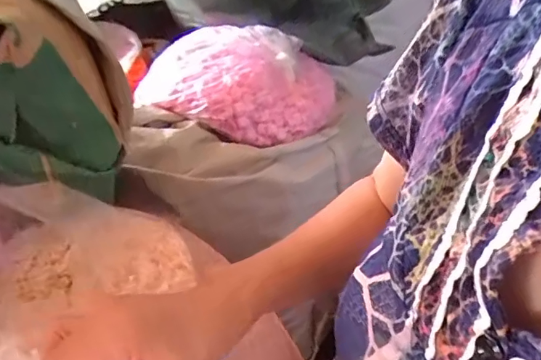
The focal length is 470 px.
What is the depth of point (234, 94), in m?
0.66
